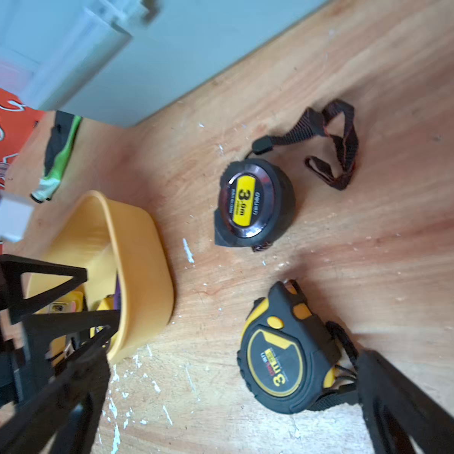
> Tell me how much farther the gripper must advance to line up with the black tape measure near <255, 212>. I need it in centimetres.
10.0 cm.
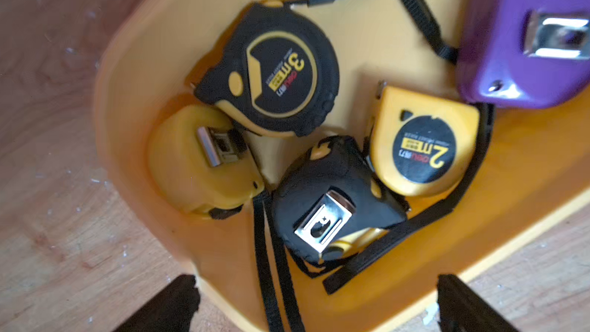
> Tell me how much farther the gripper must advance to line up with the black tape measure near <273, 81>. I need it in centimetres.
5.9 cm.
